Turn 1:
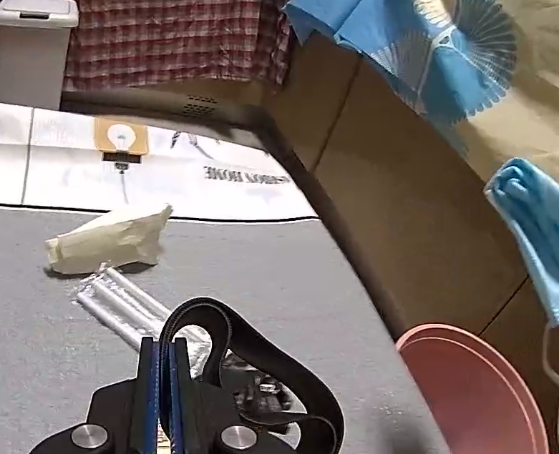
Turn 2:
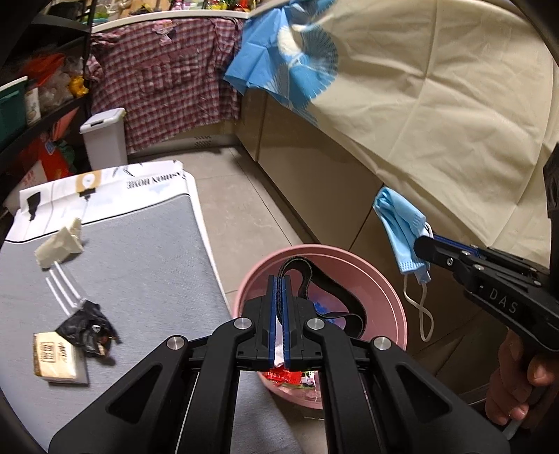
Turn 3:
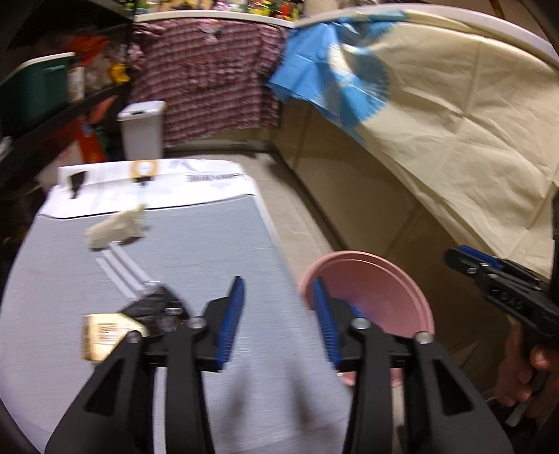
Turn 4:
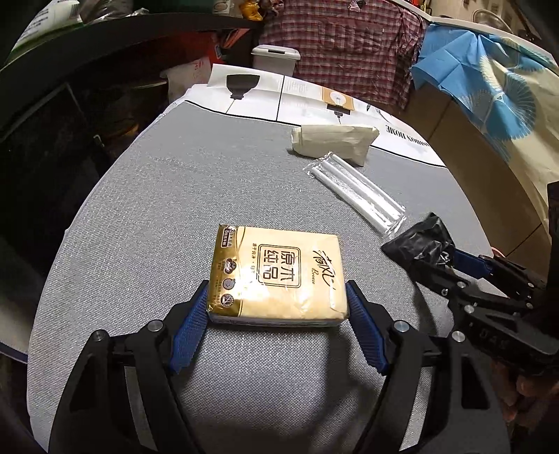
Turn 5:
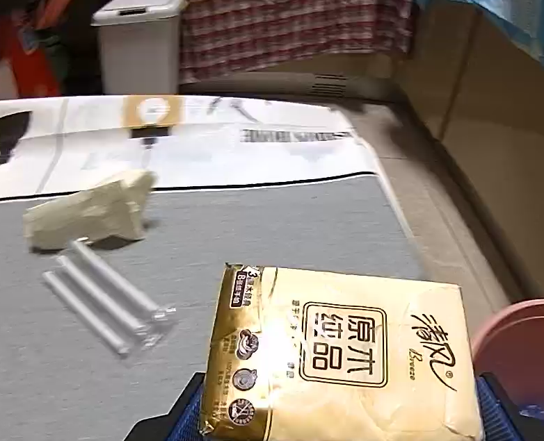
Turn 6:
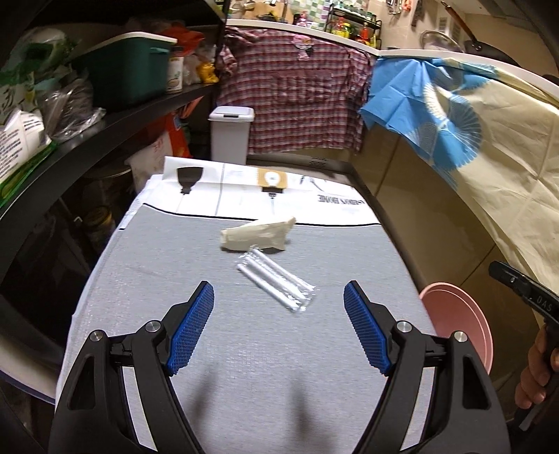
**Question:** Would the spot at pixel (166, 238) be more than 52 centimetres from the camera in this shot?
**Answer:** no

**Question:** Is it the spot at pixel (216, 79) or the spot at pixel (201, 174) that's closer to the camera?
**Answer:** the spot at pixel (201, 174)

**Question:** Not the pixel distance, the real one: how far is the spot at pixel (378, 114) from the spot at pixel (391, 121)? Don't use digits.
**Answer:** six centimetres

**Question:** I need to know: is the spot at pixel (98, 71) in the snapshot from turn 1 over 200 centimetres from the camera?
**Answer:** no

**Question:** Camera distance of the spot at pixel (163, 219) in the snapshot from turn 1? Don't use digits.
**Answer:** thirty-four centimetres

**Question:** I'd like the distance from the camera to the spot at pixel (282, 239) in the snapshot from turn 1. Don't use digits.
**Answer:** forty-three centimetres

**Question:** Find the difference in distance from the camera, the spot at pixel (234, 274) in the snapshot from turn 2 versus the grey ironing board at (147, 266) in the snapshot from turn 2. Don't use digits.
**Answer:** thirty-nine centimetres

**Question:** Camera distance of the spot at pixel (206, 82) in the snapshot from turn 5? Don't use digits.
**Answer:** one hundred twenty-two centimetres

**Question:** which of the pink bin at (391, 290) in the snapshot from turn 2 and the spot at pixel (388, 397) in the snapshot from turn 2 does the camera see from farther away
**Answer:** the pink bin at (391, 290) in the snapshot from turn 2

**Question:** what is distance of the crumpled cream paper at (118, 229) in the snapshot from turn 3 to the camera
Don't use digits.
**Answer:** twenty-four centimetres

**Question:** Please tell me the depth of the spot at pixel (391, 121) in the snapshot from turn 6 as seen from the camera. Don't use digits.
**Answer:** sixty-eight centimetres

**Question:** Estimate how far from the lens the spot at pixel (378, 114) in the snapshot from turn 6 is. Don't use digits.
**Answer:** seventy-one centimetres

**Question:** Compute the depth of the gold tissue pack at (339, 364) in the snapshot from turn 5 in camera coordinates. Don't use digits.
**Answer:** ten centimetres

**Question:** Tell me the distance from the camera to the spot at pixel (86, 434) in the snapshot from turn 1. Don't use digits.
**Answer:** seven centimetres

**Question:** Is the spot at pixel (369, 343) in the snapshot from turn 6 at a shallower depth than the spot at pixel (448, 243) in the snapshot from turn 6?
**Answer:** yes

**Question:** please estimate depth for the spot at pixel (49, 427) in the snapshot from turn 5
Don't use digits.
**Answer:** nineteen centimetres

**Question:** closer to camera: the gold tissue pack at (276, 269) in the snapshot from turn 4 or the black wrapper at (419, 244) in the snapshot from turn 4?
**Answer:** the gold tissue pack

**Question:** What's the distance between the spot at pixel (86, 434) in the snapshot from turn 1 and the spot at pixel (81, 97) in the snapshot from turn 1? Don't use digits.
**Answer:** one hundred twenty-six centimetres

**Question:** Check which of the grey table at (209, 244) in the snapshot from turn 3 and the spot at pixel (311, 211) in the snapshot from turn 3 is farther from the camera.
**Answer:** the spot at pixel (311, 211) in the snapshot from turn 3

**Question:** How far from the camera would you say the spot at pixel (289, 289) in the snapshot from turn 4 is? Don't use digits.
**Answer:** ten centimetres

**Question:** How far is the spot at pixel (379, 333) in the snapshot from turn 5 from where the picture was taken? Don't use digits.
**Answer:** eleven centimetres

